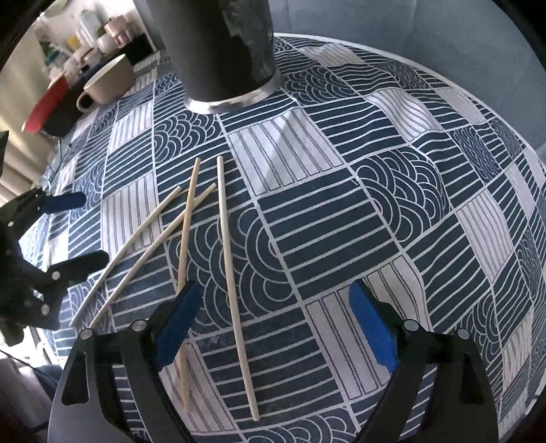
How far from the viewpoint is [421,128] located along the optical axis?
0.155 meters

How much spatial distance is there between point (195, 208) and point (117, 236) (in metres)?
0.083

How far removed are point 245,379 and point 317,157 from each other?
16.2 cm

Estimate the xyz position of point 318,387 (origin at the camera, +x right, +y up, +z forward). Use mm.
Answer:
(28, -97, 97)

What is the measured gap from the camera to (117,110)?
0.770 ft

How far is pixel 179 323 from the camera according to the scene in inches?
3.19

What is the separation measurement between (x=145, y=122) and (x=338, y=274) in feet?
0.869

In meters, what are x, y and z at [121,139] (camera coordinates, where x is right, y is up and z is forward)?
(-0.191, 0.111, 0.199)

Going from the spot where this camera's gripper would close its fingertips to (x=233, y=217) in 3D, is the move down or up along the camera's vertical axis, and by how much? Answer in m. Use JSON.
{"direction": "up", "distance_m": 0.043}

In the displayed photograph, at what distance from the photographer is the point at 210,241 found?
138 mm

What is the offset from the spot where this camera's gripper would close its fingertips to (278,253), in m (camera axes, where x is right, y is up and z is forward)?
(0.003, 0.020, 0.000)

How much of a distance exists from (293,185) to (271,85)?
12.5cm

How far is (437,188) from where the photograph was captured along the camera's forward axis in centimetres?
13.1

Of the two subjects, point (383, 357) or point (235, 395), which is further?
point (235, 395)

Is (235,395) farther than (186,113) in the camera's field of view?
No

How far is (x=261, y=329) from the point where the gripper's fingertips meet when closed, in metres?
0.030

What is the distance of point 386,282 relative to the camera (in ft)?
0.377

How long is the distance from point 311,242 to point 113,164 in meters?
0.229

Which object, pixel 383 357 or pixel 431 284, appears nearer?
pixel 383 357

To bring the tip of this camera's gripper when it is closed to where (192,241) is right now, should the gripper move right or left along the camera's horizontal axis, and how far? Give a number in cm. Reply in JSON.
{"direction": "left", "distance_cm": 5.6}

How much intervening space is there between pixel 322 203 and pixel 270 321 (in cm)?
8.3

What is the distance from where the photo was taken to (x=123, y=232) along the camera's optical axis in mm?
149

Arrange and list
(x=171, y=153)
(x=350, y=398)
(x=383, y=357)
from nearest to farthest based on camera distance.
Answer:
(x=383, y=357) → (x=350, y=398) → (x=171, y=153)

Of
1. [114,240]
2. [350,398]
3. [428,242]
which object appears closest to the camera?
[350,398]

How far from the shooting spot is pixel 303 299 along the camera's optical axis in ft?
0.388

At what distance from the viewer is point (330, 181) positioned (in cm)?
14.3

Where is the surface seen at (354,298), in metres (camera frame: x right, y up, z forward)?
(0.045, -0.039, 0.104)
